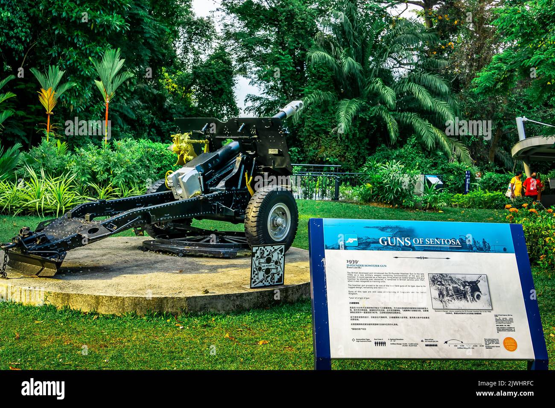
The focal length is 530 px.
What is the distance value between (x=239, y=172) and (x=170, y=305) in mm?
2711

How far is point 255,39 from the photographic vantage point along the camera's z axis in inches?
1070

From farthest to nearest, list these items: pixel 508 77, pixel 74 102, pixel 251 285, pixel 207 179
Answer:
1. pixel 74 102
2. pixel 508 77
3. pixel 207 179
4. pixel 251 285

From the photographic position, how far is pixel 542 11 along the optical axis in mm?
8227

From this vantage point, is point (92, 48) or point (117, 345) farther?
point (92, 48)

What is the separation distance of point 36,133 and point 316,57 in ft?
40.8

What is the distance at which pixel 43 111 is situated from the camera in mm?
18859

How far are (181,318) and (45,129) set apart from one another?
15.2 meters

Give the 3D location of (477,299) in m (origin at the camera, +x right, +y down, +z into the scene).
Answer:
(1.12, 0.54, 2.98)

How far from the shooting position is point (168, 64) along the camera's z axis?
88.9 feet

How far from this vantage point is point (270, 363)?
3650mm

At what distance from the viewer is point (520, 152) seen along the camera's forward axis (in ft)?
59.5

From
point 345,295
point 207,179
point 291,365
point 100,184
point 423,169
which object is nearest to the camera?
point 345,295

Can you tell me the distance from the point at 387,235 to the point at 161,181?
4.92 m

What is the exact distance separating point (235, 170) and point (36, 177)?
22.0 ft

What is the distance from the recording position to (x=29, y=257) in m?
5.04

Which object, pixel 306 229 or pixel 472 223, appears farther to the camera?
pixel 306 229

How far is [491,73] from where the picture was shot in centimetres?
975

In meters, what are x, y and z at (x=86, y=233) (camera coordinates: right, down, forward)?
(-1.81, 0.28, 5.06)

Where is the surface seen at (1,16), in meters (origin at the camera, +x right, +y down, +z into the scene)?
(-8.21, -5.57, 15.84)

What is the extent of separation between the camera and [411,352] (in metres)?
2.80

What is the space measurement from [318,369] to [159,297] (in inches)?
85.4

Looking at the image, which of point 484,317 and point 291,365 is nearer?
point 484,317
